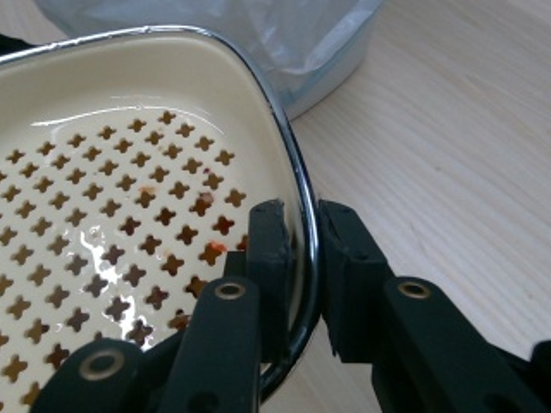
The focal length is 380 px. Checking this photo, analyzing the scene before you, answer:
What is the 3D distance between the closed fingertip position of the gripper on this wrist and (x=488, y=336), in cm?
15.7

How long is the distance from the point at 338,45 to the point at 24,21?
1.103 ft

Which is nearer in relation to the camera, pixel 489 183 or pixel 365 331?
pixel 365 331

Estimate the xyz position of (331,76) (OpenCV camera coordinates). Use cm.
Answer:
(4.0, -9.3, 26.7)

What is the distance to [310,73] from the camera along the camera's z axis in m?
0.215

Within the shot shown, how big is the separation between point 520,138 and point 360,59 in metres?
0.132

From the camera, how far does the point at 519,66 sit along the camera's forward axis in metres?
0.304

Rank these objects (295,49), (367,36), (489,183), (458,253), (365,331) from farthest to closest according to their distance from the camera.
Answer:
(367,36), (489,183), (458,253), (295,49), (365,331)

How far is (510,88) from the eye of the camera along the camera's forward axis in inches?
11.53

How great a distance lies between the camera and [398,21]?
338mm

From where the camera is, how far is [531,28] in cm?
32.6

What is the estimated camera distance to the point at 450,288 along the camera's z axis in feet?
0.716

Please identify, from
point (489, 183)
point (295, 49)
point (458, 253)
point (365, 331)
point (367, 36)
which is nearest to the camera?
point (365, 331)

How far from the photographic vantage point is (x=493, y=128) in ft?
0.900

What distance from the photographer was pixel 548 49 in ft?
1.026

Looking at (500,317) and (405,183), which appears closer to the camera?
(500,317)

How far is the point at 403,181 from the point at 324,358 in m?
0.127

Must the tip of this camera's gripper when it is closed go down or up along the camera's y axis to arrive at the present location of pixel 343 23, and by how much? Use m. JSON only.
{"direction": "up", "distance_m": 0.105}

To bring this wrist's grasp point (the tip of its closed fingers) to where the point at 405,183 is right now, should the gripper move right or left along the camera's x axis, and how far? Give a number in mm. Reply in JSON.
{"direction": "right", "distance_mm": 81}

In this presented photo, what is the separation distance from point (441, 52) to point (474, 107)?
64 mm

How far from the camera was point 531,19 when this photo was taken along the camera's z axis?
1.091 ft

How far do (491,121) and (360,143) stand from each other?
3.91 inches

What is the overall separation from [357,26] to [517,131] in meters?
0.152

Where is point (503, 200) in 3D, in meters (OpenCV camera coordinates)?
(0.148, -0.004, 0.245)

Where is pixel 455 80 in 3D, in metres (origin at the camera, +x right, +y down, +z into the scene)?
(0.143, -0.101, 0.299)

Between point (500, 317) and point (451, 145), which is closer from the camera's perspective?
point (500, 317)

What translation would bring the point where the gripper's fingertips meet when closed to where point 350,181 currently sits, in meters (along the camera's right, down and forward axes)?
(0.045, -0.023, 0.144)
